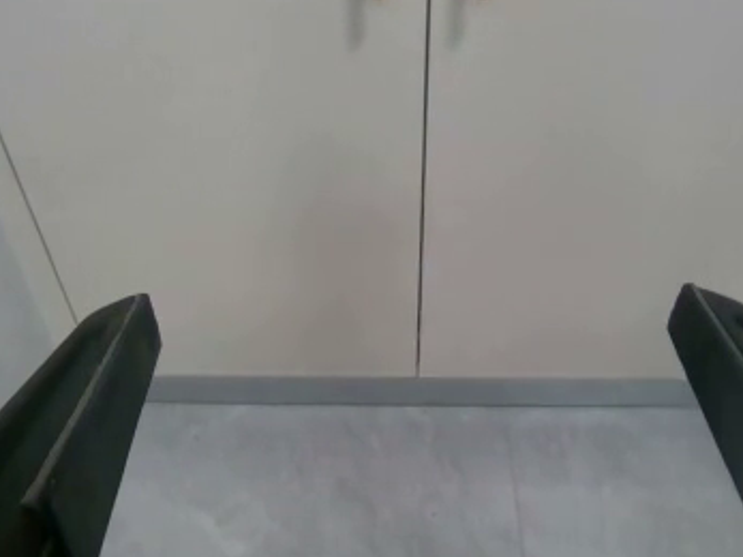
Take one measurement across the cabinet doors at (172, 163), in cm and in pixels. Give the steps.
Real size ~ 39.0 cm
Edge pixels: (16, 163), (420, 163)
Size in the image = 420 - 16 = 404 px
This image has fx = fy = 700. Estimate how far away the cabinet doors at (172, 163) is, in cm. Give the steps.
Distance = focal length * real size / size in the image = 700 * 39.0 / 404 = 67.6 cm
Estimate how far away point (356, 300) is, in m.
0.796
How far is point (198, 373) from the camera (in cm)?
88.7
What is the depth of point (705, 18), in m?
0.561
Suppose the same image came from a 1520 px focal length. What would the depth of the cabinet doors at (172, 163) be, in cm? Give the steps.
Distance = focal length * real size / size in the image = 1520 * 39.0 / 404 = 146.7 cm
